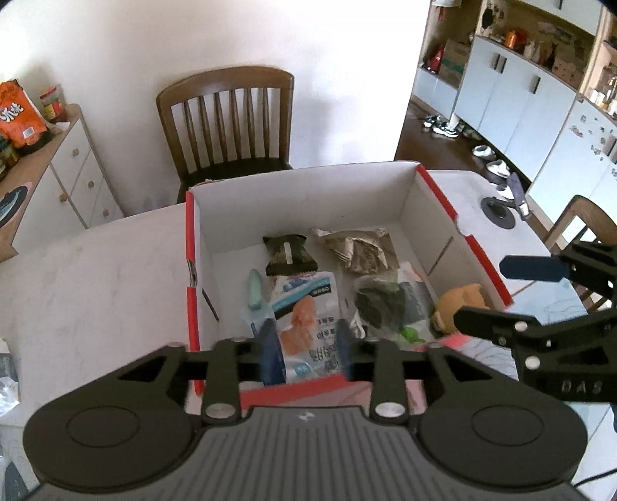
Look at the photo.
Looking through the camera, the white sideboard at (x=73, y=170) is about 612mm away.
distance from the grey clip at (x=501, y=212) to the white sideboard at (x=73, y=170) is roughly 1067mm
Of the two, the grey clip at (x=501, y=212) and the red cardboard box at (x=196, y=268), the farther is the grey clip.
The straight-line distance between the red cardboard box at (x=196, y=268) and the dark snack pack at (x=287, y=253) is 110mm.
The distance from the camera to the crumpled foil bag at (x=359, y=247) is 307mm.
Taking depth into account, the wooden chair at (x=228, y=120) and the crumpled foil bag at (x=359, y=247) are 832mm apart.
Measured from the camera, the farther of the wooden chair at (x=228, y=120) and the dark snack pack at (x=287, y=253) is the wooden chair.
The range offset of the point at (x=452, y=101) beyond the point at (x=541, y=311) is 1737mm.
